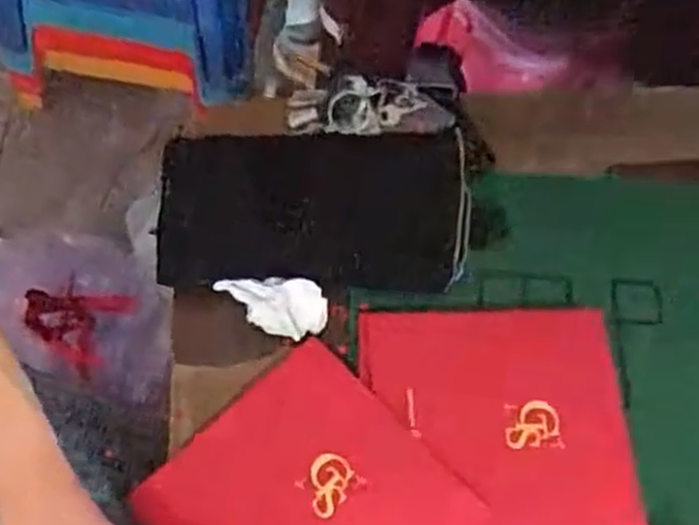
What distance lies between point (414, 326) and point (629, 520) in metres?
0.154

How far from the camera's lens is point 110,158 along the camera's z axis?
122.3 cm

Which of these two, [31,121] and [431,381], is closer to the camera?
[431,381]

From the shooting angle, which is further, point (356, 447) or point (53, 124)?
point (53, 124)

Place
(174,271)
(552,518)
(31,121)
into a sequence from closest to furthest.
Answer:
(552,518), (174,271), (31,121)

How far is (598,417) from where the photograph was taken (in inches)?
17.96

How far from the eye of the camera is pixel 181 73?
108.3 centimetres

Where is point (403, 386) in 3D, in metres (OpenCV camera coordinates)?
(0.031, 0.072, 0.474)

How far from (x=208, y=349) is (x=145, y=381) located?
0.329m

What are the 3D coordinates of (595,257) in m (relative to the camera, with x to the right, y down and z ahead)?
(0.160, -0.003, 0.545)

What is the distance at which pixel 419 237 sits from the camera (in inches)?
21.06

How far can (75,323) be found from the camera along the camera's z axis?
0.852m

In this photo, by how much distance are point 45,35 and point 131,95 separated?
0.153 m

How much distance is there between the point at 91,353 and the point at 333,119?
40.4 centimetres

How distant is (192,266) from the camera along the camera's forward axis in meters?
0.515

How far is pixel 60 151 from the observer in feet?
3.958

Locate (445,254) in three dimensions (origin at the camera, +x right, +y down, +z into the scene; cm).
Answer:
(6.2, -0.5, 53.4)

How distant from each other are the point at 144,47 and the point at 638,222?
2.409ft

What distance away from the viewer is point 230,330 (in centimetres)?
50.4

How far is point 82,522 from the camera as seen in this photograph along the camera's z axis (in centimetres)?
36.4

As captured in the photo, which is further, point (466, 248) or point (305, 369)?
point (466, 248)

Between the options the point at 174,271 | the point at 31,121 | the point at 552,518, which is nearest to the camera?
the point at 552,518

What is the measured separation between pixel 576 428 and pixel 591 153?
0.722 feet
